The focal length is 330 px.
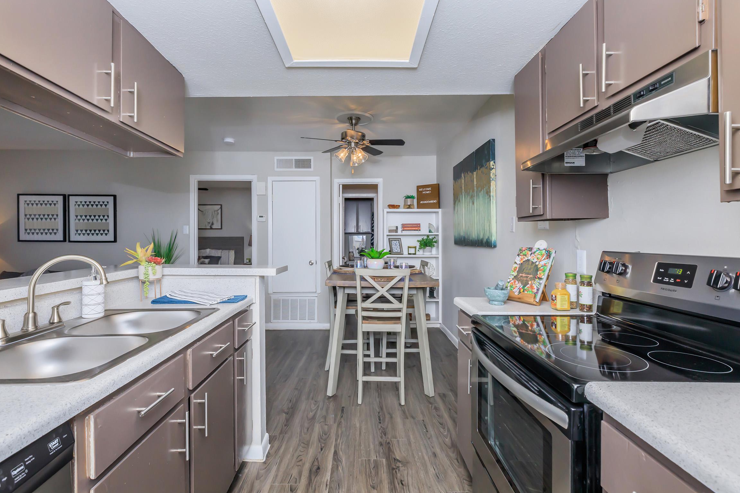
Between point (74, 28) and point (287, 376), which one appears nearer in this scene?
point (74, 28)

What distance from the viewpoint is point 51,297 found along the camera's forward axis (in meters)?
1.24

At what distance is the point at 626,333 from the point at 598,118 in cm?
76

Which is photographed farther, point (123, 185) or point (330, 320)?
point (123, 185)

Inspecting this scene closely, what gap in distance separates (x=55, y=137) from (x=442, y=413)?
4.94m

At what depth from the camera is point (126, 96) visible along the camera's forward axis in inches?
50.9

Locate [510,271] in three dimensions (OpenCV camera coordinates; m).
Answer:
(1.06, 0.19, 2.48)

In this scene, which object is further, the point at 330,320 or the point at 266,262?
the point at 266,262

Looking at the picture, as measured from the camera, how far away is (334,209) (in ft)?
15.1

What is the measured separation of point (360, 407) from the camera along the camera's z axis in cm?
240

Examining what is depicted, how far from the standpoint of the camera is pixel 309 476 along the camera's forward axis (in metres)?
1.71

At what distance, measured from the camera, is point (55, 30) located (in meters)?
0.98

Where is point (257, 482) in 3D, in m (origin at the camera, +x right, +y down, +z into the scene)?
(-0.58, 1.22, 1.66)

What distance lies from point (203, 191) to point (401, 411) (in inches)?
256

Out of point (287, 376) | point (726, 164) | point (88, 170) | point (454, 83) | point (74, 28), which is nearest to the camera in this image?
point (726, 164)

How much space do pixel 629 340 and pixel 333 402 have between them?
199 centimetres

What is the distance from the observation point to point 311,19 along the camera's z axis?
4.99 ft

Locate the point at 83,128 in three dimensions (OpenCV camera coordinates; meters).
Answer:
(-1.22, -0.50, 1.36)

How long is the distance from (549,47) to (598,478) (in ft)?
5.17

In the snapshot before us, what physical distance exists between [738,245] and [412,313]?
331cm

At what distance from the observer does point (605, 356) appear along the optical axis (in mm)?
972

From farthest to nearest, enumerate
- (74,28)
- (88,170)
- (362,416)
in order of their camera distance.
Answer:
1. (88,170)
2. (362,416)
3. (74,28)

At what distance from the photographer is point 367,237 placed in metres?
7.09
